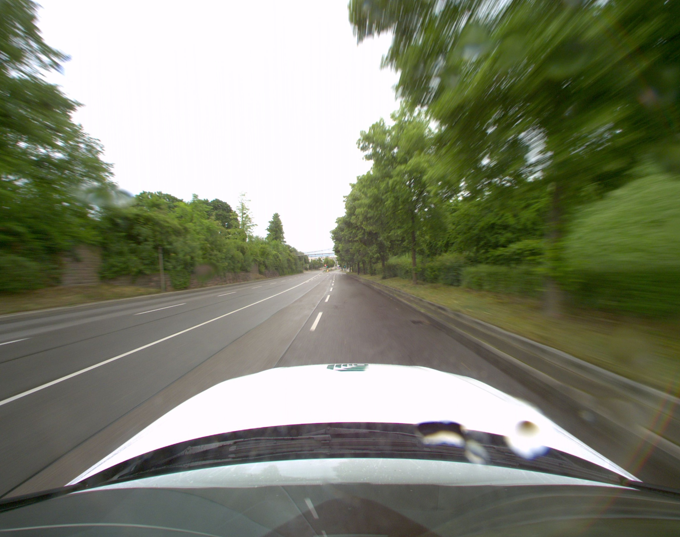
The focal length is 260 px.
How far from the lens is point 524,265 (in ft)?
21.7

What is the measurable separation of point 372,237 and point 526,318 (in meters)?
18.1

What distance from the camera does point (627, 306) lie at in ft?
13.5

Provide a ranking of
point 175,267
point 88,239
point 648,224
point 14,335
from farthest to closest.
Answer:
point 175,267, point 88,239, point 648,224, point 14,335

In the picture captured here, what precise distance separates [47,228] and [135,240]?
16.7ft

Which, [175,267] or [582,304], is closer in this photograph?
[582,304]

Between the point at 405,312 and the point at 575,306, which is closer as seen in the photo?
the point at 575,306

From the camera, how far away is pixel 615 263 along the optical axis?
171 inches

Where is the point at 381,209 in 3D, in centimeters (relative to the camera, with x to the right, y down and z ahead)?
(217, -305, 1326)

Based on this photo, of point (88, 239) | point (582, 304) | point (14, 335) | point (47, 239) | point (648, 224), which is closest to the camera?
point (582, 304)

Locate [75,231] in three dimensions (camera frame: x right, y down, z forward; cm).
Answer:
(-1329, -185, 1308)

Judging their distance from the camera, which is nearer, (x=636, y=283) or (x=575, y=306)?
(x=636, y=283)

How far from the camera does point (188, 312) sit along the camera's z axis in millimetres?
9743

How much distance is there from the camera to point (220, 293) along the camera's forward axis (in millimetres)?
16920

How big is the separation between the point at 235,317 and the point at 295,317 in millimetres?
1948

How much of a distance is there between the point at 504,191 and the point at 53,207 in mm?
18726

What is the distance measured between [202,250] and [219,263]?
2.00 metres

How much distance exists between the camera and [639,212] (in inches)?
384

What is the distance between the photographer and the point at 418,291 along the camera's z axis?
1150cm

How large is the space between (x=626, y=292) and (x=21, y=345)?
11.9 meters

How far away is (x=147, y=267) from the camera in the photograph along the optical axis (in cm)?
1642

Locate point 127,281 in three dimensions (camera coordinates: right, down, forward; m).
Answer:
(-12.54, 0.75, 15.34)

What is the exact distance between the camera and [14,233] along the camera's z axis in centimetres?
1046
